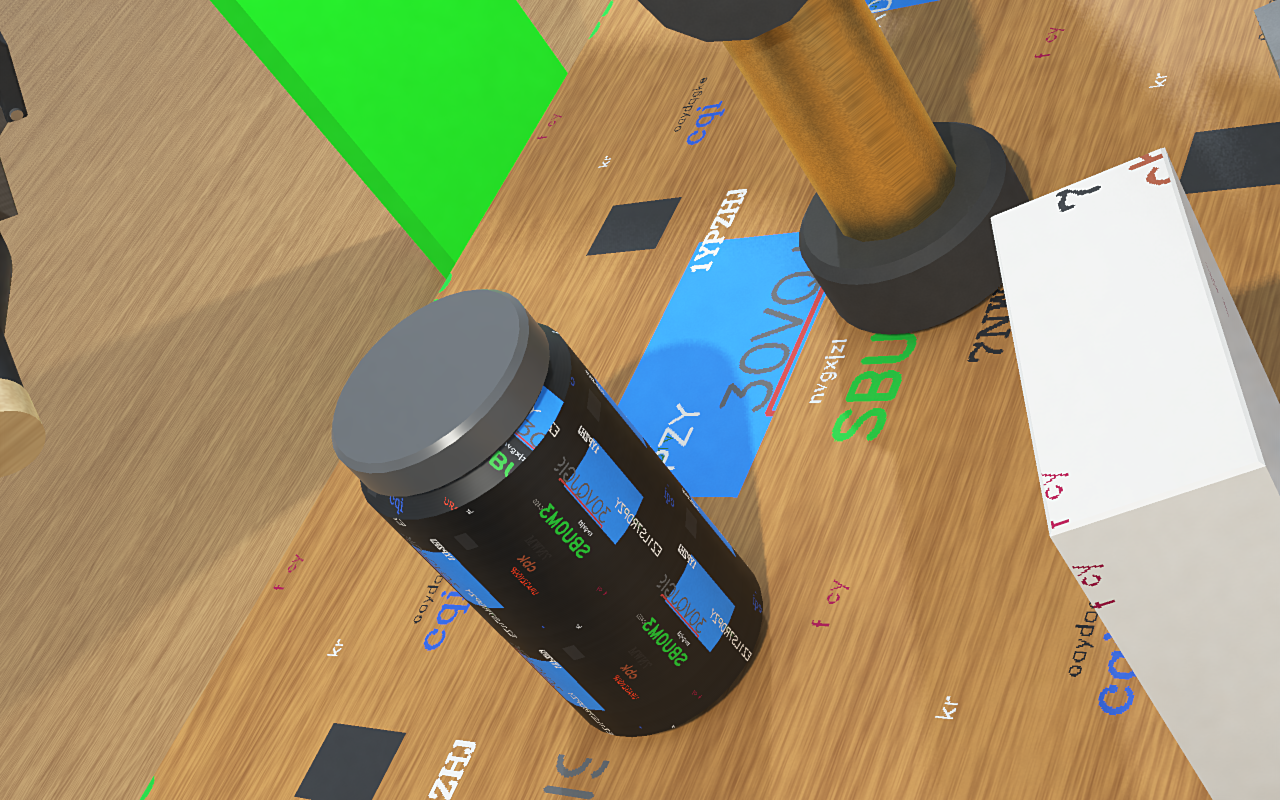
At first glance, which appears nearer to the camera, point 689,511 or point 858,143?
point 689,511

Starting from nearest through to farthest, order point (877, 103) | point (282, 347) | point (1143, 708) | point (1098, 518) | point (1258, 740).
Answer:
point (1098, 518) → point (1258, 740) → point (1143, 708) → point (877, 103) → point (282, 347)

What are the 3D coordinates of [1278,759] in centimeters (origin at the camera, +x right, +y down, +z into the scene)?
(12.9, 7.2, 34.7)

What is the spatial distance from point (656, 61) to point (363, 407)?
40.2cm

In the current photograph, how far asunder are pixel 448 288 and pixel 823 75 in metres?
0.299

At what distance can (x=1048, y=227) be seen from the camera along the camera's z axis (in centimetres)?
35.4

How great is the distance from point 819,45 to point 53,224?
8.810 ft

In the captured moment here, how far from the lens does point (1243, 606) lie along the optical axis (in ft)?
1.030

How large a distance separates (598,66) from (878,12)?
167mm

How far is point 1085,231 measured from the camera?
34.7 cm

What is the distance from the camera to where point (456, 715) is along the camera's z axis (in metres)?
0.621

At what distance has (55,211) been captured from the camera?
9.992 ft

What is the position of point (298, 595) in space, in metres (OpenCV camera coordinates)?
(-0.143, 0.082, 0.720)

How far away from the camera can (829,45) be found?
562mm

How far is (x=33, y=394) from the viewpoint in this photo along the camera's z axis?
260.2 cm

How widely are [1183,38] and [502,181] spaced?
1384 millimetres

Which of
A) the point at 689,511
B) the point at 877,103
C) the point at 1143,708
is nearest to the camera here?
the point at 1143,708

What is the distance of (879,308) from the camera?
0.618 meters

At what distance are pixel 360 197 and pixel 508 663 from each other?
75.26 inches

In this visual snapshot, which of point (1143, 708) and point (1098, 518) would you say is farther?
point (1143, 708)

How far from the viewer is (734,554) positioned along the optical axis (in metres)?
0.567

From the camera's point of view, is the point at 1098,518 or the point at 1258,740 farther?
the point at 1258,740

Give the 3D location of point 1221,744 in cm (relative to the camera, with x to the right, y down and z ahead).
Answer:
(11.6, 6.9, 34.4)
